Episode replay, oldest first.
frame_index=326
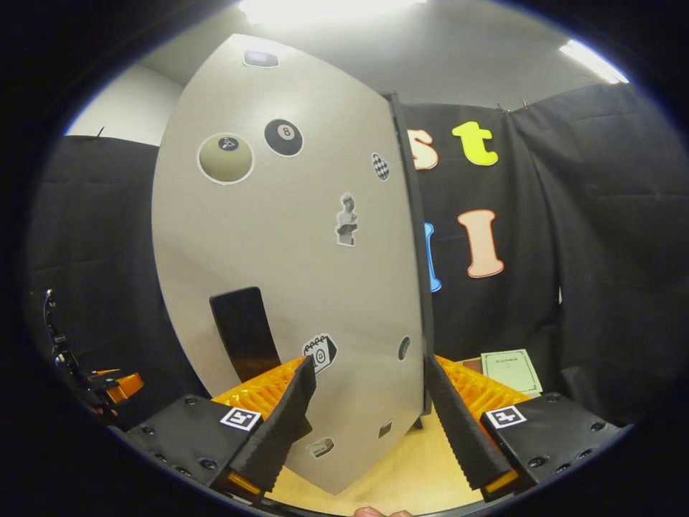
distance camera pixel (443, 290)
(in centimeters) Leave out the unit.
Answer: 84.9
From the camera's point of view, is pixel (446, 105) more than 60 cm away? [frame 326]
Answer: yes
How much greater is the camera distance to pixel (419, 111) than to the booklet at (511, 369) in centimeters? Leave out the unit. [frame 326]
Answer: 36.0
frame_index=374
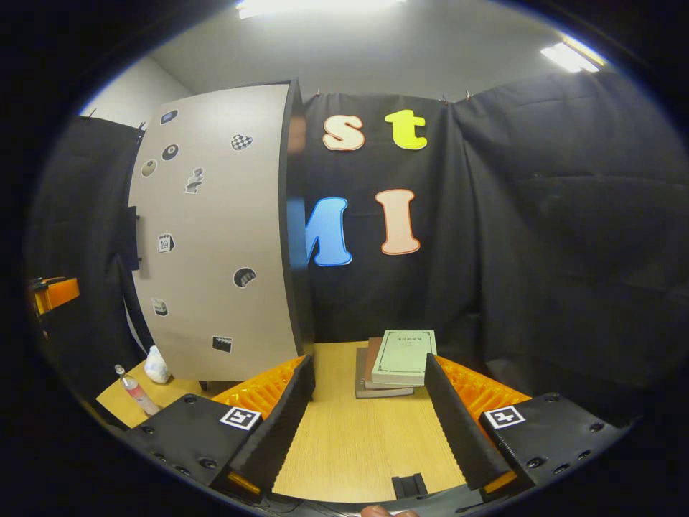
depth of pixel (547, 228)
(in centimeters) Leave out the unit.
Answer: 56.2
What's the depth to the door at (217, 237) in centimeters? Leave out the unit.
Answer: 39.3
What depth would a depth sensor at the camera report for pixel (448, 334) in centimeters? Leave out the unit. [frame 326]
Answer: 85.4
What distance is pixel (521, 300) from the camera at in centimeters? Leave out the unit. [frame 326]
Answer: 77.1
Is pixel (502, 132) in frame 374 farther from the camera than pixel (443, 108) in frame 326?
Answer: no
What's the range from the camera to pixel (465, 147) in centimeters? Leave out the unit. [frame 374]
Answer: 88.8
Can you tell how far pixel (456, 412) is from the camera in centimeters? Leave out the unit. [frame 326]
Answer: 7.4
